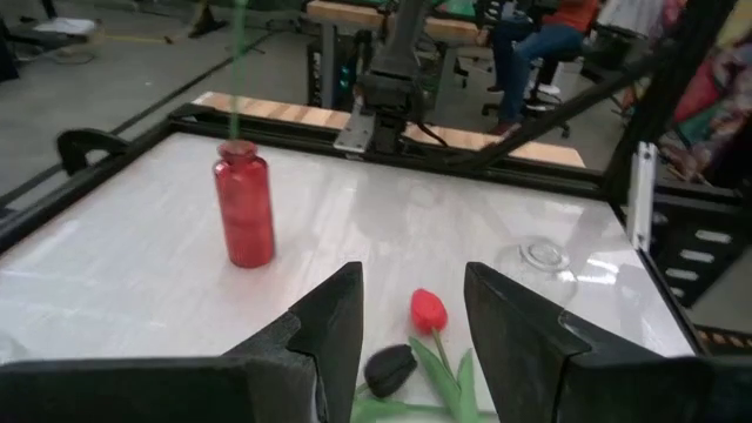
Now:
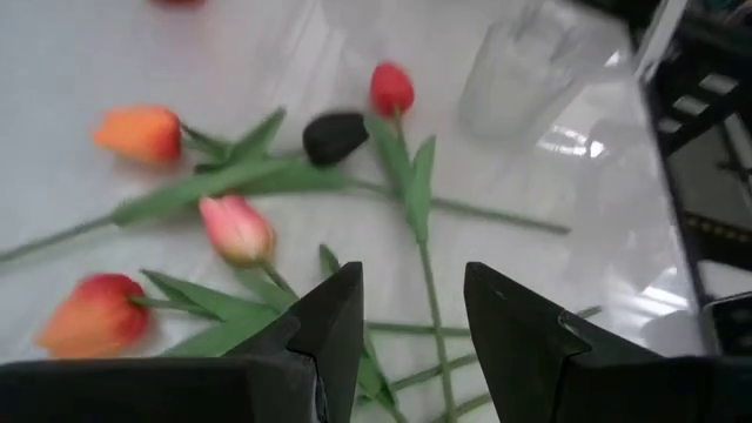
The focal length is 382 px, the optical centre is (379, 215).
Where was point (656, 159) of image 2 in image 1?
[678, 328]
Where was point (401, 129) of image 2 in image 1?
[441, 347]
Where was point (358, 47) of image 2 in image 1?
[394, 274]
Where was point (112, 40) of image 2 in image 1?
[211, 308]
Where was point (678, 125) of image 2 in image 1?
[694, 272]
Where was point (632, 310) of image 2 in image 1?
out of view
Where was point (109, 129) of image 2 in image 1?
hidden
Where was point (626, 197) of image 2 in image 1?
hidden
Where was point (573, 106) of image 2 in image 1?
[585, 290]
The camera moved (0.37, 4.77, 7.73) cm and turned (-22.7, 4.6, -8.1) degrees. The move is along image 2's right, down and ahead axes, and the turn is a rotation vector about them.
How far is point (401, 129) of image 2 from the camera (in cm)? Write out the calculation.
Match in image 1: (441, 347)
Lens distortion: small
Without the rotation = (441, 347) rotated by (22.7, -4.6, 8.1) degrees = (399, 195)
Disparity in y = 195 - 129 = 66 px
Pixels from centre = 195 - 215 = -20 px
Depth = (focal length · move down - pixels from centre · move ahead) / disparity = (382 · 4.77 - (-20) · 7.73) / 66 = (1822.14 - (-154.6)) / 66 = 1976.74 / 66 = 30.0 cm
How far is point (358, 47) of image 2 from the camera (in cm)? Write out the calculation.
Match in image 1: (394, 274)
Lens distortion: small
Without the rotation = (394, 274) rotated by (22.7, -4.6, 8.1) degrees = (365, 120)
Disparity in y = 120 - 47 = 73 px
Pixels from centre = 120 - 215 = -95 px
Depth = (focal length · move down - pixels from centre · move ahead) / disparity = (382 · 4.77 - (-95) · 7.73) / 73 = (1822.14 - (-734.35)) / 73 = 2556.49 / 73 = 35.0 cm
